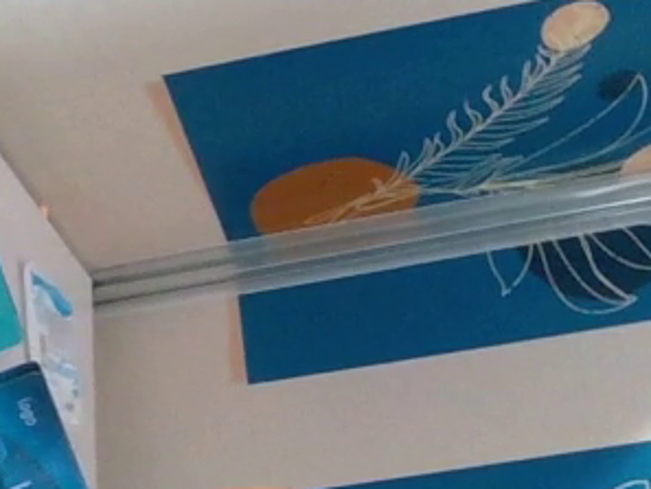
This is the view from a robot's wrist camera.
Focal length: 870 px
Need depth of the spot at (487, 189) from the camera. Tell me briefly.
85.3 cm.
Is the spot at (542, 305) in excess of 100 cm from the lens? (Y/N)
N.
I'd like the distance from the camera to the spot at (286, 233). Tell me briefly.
Somewhere near 86.2 cm.
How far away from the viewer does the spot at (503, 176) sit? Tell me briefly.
The camera is 83.9 cm from the spot at (503, 176).
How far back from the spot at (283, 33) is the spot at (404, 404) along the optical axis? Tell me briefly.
That's about 17.4 cm.
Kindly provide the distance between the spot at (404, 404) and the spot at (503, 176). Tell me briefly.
Just about 23.5 cm.
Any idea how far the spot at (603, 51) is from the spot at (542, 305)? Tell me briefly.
Roughly 25.0 cm in a straight line.
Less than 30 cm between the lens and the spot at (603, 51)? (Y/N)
N.
